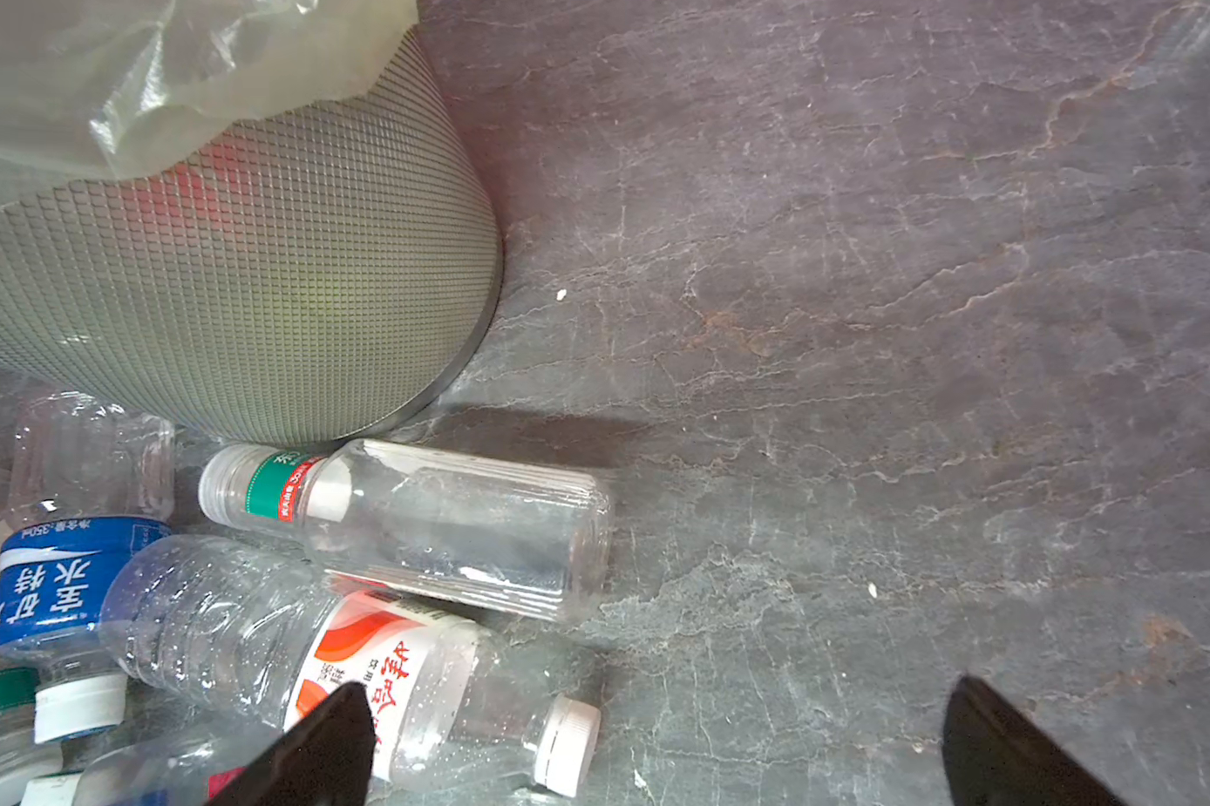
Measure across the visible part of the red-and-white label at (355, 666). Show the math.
Physical size ≈ 4.6 cm
Edge pixels: (314, 646), (410, 693)
Apparent size = √((410 − 314)² + (693 − 646)²) = 107 px
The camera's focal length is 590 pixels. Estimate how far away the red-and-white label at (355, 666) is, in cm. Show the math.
Depth = focal length × physical size / apparent size = 590 × 4.6 / 107 = 25.4 cm
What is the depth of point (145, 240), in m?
0.183
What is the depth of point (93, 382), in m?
0.235
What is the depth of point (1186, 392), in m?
0.311
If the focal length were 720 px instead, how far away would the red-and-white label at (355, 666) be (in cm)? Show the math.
Depth = focal length × physical size / apparent size = 720 × 4.6 / 107 = 31.0 cm
